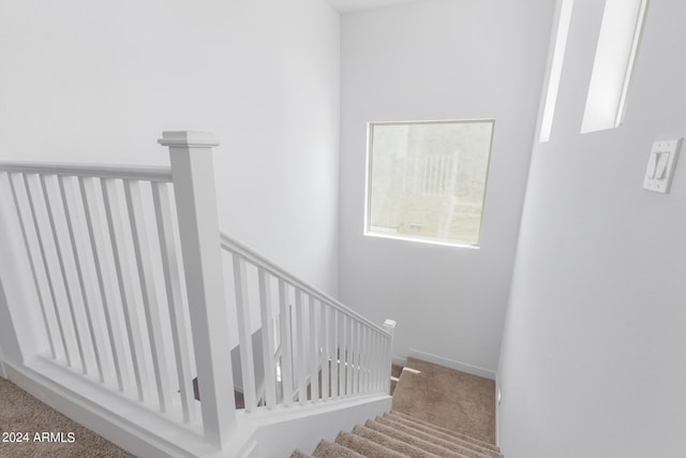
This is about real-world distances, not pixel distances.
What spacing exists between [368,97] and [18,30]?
3080 millimetres

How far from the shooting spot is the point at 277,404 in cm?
135

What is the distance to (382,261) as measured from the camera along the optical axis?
414 centimetres

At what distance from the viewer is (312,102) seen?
3.29 m

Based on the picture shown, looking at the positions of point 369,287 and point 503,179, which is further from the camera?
point 369,287

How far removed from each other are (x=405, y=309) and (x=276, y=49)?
3.37 meters

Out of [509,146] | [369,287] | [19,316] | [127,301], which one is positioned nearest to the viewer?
[127,301]

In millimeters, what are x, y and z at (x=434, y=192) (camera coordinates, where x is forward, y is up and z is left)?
(3787, 453, -1140)

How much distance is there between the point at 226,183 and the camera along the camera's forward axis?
2256mm

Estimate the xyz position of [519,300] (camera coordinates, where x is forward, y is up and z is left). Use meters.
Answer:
(2.55, -0.60, -1.48)

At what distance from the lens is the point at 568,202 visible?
56.3 inches

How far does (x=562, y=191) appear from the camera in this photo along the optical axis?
1.58 meters

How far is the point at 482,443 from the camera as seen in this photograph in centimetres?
278

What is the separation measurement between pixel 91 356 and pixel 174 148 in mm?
1116

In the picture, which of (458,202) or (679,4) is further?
(458,202)

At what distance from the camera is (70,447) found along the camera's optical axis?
3.65ft

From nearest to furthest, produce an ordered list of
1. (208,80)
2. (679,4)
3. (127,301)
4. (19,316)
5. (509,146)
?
(679,4) → (127,301) → (19,316) → (208,80) → (509,146)

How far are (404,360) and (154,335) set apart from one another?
395 cm

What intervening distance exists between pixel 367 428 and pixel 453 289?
2195 mm

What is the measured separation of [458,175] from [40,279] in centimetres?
364

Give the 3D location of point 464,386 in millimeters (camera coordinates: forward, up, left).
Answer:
(3803, -1969, -1520)

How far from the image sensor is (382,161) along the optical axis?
3.97 metres

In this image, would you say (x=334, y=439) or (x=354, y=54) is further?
(x=354, y=54)
